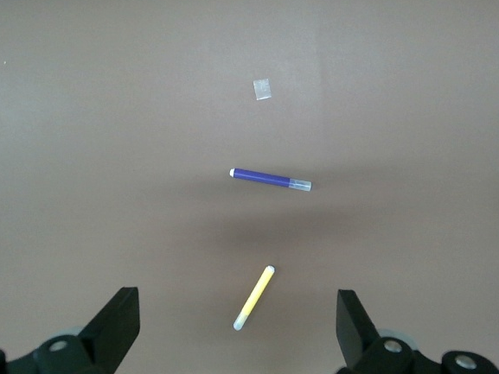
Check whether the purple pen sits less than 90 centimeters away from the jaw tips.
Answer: Yes
